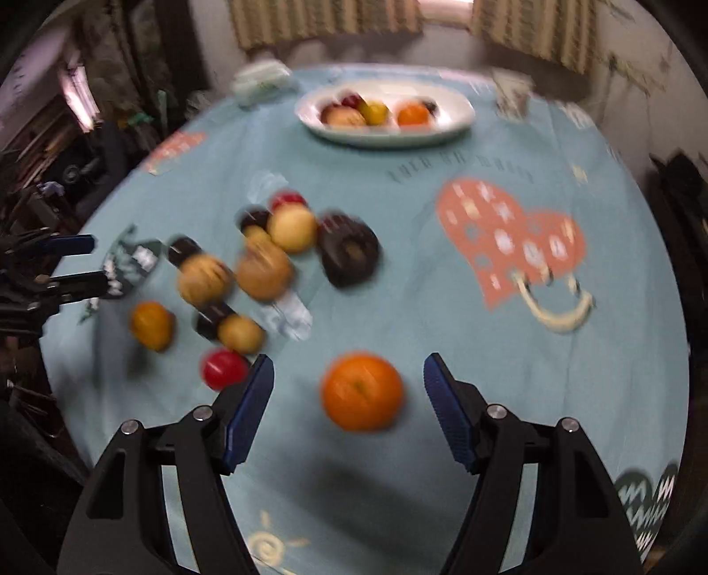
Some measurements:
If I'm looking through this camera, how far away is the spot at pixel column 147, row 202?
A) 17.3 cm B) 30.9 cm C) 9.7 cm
B
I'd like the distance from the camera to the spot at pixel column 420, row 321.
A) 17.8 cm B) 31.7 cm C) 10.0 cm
A
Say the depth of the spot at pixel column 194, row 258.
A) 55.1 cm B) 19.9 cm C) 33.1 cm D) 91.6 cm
B
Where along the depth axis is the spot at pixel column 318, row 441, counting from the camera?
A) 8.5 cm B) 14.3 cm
B
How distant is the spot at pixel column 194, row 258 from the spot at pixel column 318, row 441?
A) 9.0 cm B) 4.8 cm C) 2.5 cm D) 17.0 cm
D
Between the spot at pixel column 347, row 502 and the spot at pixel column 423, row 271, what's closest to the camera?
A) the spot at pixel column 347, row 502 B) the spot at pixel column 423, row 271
A
